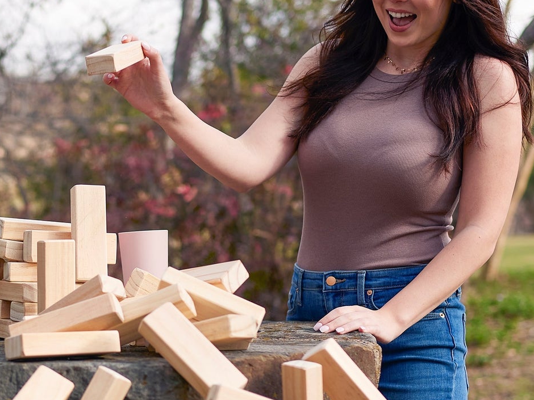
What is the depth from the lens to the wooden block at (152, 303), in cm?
185.2
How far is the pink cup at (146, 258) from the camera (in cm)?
231.4
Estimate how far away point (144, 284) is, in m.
2.121
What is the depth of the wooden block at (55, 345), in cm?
179.7
